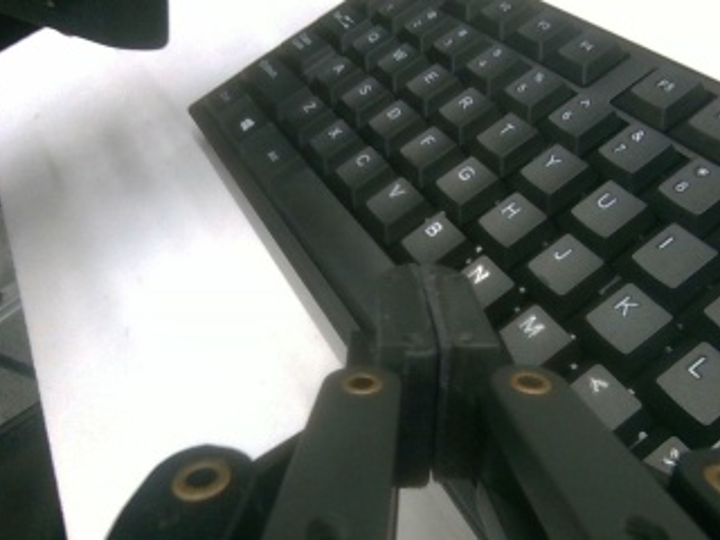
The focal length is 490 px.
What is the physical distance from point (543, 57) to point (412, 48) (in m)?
0.046

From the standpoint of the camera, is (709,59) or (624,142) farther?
(709,59)

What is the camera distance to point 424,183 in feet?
0.482

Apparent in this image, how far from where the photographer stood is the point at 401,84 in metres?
0.172

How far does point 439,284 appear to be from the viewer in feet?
0.303

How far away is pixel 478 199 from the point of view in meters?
0.135

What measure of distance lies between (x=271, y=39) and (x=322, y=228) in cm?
14.6

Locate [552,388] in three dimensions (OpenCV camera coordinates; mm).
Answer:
(26, 16, 66)

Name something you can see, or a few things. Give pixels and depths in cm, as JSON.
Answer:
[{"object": "keys", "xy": [631, 151], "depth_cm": 12.7}]

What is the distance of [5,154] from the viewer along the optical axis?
25.7 centimetres

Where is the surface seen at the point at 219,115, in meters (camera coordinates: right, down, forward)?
(-0.055, -0.061, 0.195)

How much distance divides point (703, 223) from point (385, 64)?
0.378 ft

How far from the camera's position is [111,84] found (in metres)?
0.265

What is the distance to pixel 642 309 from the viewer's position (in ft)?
0.349

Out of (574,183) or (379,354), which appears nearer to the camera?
(379,354)

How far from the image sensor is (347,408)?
64mm

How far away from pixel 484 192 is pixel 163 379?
0.379 feet

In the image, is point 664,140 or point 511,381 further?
point 664,140
